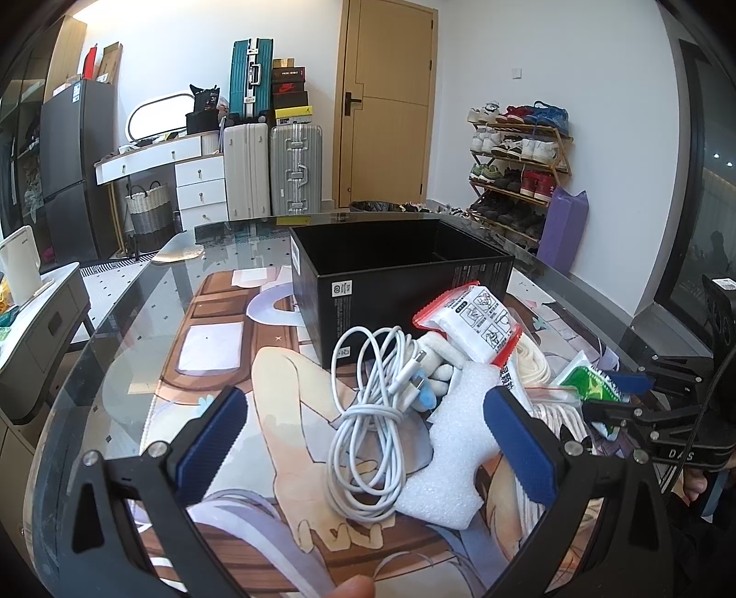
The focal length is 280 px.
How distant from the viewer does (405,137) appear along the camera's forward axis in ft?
7.41

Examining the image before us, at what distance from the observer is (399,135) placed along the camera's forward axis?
2.23 metres

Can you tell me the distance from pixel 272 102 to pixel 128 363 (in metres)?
1.93

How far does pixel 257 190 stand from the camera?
1653mm

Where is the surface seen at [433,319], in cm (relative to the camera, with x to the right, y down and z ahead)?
(4.4, 0.8, 18.1)

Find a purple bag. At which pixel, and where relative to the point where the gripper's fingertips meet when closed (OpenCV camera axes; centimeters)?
(561, 230), offset (99.5, -42.0, 102.3)

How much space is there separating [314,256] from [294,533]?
232mm

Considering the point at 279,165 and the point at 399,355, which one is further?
the point at 279,165

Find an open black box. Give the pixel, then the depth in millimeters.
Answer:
(396,276), 175 millimeters

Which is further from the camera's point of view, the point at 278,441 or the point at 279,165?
the point at 279,165

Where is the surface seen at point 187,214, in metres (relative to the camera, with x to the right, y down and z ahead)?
(-1.204, -0.618, 1.556)

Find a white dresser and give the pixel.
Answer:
(193, 180)

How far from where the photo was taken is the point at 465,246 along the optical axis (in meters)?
0.28

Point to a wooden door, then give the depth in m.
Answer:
(387, 101), 2.007 m

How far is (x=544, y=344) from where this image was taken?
0.24 m

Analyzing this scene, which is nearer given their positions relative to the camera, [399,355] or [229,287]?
[399,355]

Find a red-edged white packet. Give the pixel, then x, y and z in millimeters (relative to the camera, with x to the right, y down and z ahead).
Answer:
(474, 322), at (70, 11, 175)

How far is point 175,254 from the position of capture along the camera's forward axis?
0.39m

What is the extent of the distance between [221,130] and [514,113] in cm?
181.6

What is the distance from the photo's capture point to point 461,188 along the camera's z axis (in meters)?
2.18

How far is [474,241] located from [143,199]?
2026 mm

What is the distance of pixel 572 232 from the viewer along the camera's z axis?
46.27 inches

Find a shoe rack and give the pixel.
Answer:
(520, 166)
